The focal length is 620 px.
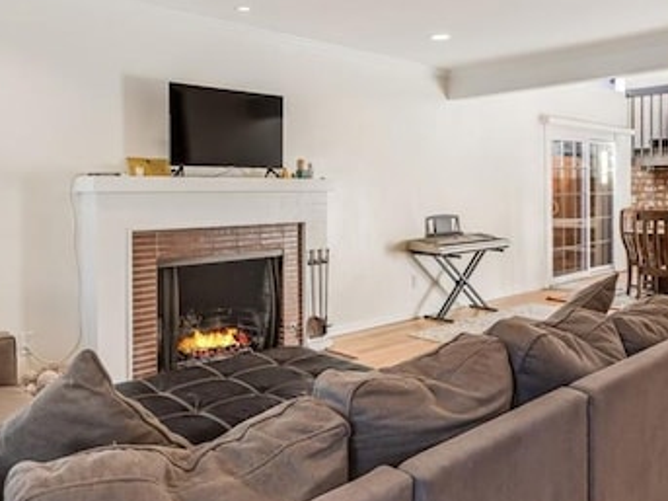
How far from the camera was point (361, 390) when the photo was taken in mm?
1285

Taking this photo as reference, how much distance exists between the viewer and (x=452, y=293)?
6.12 meters

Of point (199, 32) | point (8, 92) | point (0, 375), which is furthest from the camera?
point (199, 32)

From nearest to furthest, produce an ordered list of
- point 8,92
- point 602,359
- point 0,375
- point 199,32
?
point 602,359, point 0,375, point 8,92, point 199,32

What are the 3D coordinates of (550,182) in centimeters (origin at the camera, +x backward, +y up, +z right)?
(-762, 84, 255)

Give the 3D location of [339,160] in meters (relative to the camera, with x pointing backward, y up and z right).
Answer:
(-5.17, 0.76, 0.04)

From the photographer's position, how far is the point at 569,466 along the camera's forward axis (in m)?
1.55

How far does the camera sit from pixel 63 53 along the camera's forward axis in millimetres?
3456

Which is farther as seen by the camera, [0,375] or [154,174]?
[154,174]

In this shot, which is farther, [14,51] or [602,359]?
[14,51]

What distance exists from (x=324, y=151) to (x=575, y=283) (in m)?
4.37

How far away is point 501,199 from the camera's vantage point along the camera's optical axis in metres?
6.95

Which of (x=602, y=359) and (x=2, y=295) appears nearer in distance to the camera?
(x=602, y=359)

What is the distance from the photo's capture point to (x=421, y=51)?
5.23 m

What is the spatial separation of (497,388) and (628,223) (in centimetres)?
592

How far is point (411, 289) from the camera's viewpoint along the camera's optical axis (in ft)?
19.5

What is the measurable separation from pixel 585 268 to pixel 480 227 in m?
2.41

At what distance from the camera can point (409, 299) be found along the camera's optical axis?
234 inches

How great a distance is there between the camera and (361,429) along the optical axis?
1.26 m

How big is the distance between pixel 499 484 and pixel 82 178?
2.89m

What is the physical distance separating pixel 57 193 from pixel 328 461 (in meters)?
2.93

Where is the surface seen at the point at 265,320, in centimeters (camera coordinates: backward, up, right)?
(-453, -50, -51)

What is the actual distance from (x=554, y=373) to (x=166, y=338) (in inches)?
111
